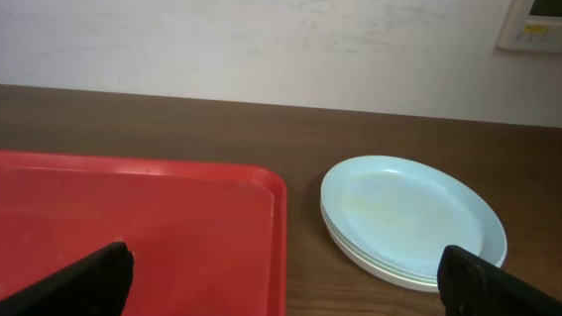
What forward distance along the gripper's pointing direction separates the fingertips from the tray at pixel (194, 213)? About 0.211 m, forward only.
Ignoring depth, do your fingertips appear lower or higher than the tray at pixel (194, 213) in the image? The fingertips are lower in the image.
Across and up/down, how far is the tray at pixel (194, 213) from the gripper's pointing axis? It's 0.097 m left and 0.143 m down in the gripper's frame.
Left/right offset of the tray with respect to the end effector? 0.097 m left, more or less.
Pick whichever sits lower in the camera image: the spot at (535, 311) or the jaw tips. In the camera image, the spot at (535, 311) appears lower than the jaw tips.
